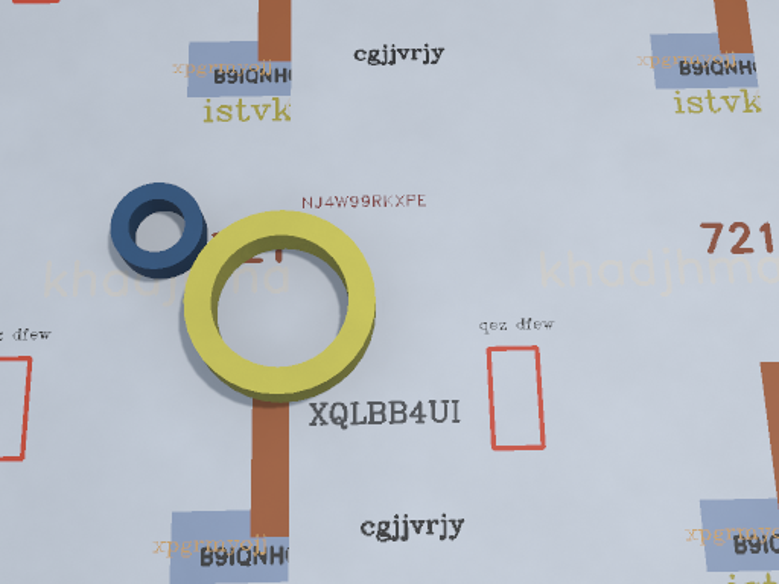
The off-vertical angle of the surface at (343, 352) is 90°.
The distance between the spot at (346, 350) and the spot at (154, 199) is 14cm.
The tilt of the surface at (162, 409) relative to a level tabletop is 0°.
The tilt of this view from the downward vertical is 17°.
